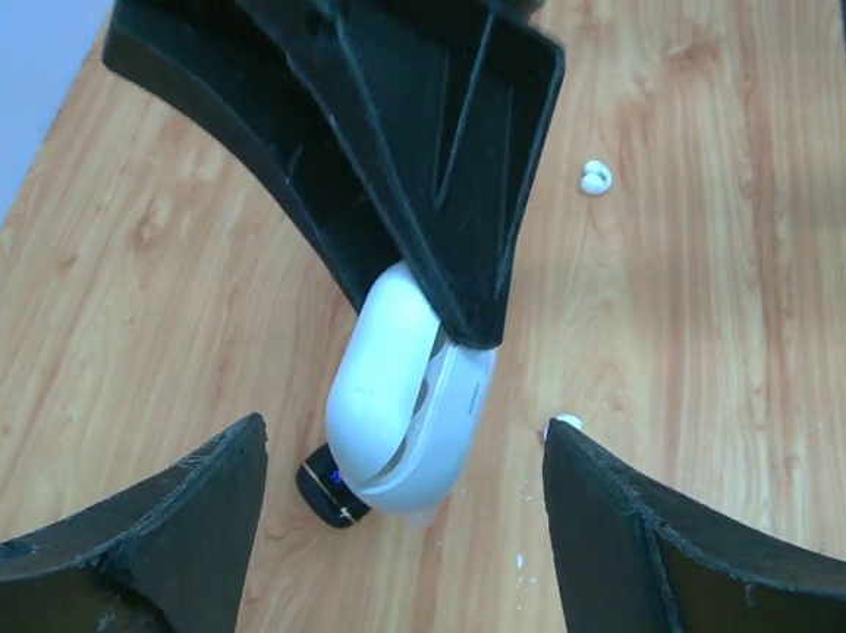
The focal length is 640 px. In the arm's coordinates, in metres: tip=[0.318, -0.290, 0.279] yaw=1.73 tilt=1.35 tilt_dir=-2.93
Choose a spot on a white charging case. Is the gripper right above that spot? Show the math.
White charging case: at (409, 389)
Spot straight below the gripper: (404, 431)
Gap right in the image: about 0.003 m
Gap up in the image: about 0.007 m
Image right, in the arm's axes = (cos(yaw), sin(yaw)) = (cos(1.73), sin(1.73)) = (-0.159, 0.987)
Image up, in the arm's axes = (-sin(yaw), cos(yaw)) = (-0.987, -0.159)
Move = gap right * image right + gap up * image up = 0.003 * (-0.159, 0.987) + 0.007 * (-0.987, -0.159) = (-0.007, 0.002) m
New position = tip + move = (0.318, -0.290) + (-0.007, 0.002) = (0.311, -0.288) m
Length of the move = sqrt((-0.007)^2 + 0.002^2) = 0.007 m
Lined up (within 0.02 m)? 0.007 < 0.02, so yes
